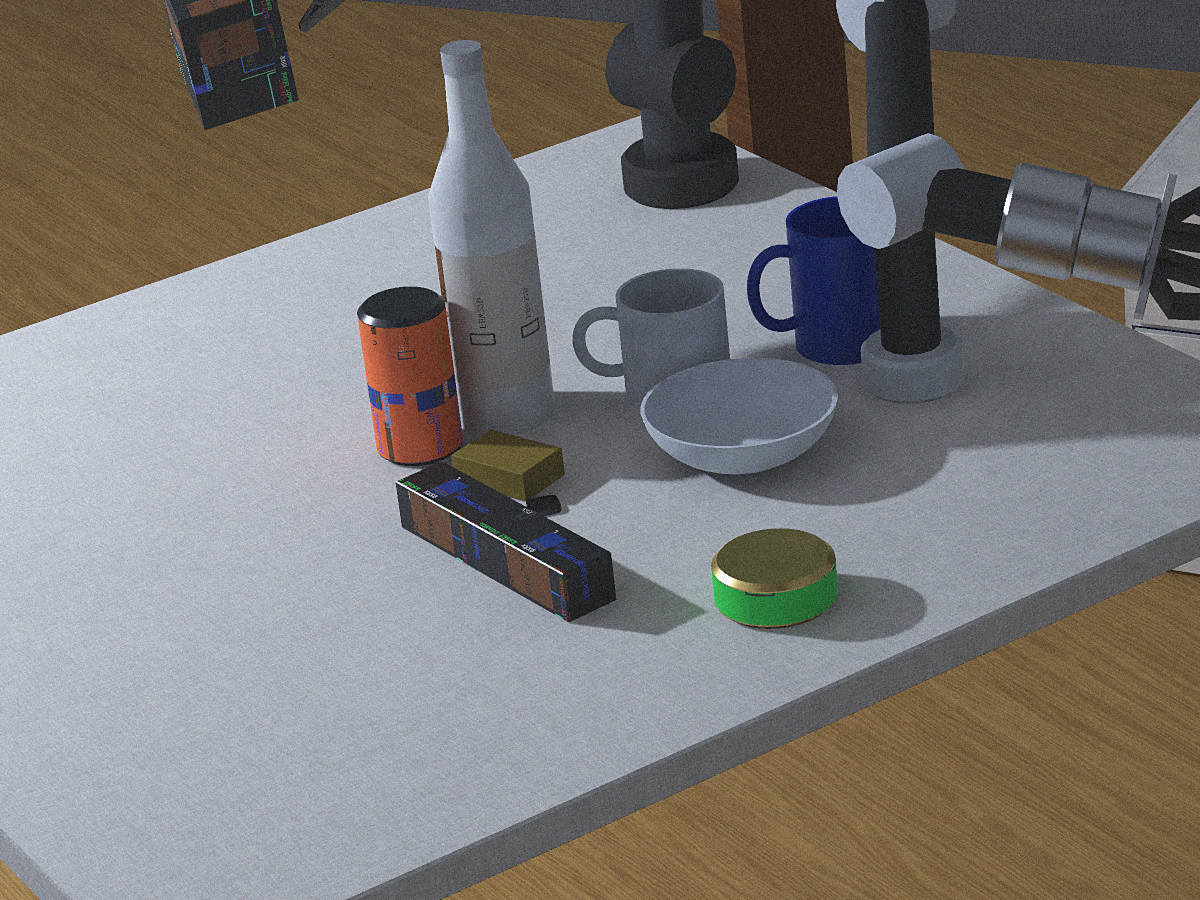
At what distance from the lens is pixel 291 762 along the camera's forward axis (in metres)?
2.283

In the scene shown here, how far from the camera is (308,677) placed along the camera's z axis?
237.7 cm

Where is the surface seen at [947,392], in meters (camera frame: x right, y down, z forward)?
(0.262, -0.043, 2.649)

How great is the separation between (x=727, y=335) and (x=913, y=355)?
0.145 m

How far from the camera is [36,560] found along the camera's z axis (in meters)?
2.566

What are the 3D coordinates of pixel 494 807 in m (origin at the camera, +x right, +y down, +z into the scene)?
(-0.066, 0.225, 2.211)

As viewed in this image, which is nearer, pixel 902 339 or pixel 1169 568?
pixel 1169 568

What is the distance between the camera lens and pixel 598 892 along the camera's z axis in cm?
370.4

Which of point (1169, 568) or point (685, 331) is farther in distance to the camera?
point (685, 331)

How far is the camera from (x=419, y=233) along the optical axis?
302.9 cm

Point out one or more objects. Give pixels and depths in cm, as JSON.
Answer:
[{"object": "mug", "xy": [823, 285], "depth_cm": 269.2}, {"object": "box", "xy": [506, 541], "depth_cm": 243.8}]

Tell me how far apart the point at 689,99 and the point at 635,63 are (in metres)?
0.057

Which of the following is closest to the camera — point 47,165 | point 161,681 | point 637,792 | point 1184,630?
point 637,792

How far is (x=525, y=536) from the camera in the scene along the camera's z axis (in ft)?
8.011

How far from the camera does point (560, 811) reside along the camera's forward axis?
220.6cm

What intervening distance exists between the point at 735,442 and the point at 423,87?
10.850 ft

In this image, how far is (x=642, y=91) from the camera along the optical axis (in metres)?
2.990

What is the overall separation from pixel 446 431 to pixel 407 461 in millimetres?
37
